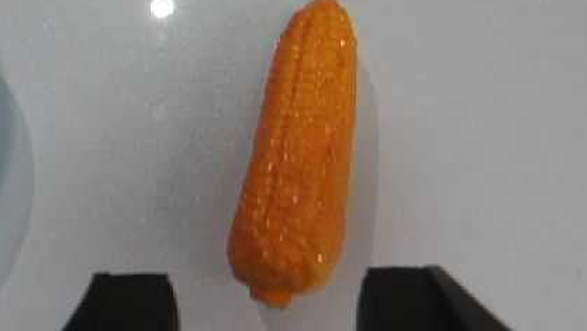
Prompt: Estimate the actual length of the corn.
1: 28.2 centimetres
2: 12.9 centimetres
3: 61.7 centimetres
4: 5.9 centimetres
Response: 2

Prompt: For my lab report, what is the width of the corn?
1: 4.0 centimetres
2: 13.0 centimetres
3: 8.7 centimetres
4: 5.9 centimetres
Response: 1

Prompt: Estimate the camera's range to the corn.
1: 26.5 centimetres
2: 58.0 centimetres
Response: 1

